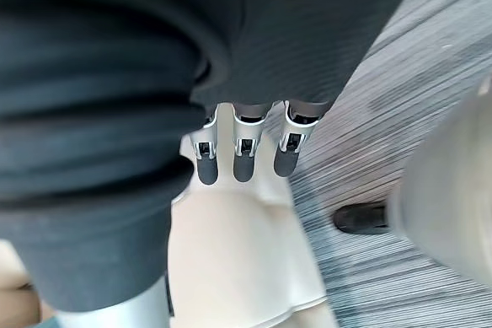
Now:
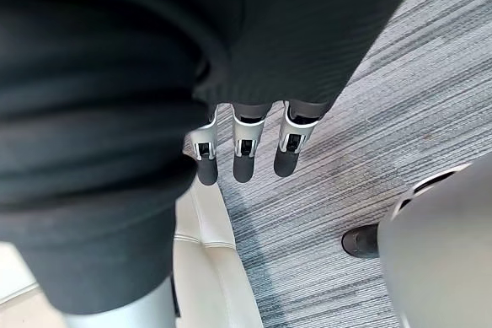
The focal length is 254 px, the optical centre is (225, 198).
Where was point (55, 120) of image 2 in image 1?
on the gripper
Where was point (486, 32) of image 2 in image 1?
out of view
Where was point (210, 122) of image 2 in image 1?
on the gripper
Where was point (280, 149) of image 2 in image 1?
on the gripper
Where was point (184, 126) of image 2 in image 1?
on the gripper
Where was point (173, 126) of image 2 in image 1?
on the gripper
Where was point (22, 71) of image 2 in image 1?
on the gripper
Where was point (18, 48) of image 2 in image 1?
on the gripper
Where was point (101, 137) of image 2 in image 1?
on the gripper
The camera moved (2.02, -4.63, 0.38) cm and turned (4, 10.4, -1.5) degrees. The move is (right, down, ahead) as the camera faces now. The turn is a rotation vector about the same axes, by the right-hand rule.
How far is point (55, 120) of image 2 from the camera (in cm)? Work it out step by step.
Same point in image 1: it moves with the camera, so can't triangulate
Depth by eye: about 4.3 cm
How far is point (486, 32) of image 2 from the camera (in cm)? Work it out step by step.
Same point in image 1: out of view, so can't triangulate
Depth by eye: about 48.2 cm
